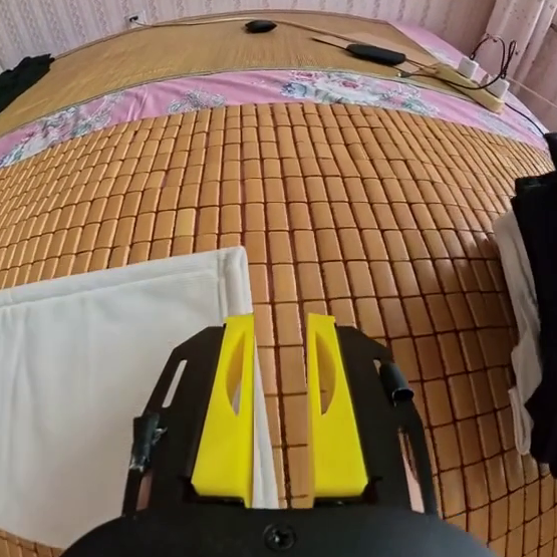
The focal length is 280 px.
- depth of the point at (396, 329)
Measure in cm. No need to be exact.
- 22 centimetres
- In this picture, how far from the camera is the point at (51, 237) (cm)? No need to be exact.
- 28 centimetres
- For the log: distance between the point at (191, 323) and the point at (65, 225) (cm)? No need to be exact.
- 23 centimetres
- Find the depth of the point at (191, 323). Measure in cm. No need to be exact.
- 21 centimetres
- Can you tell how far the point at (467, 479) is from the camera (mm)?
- 153 millimetres
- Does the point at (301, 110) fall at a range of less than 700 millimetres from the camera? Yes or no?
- Yes
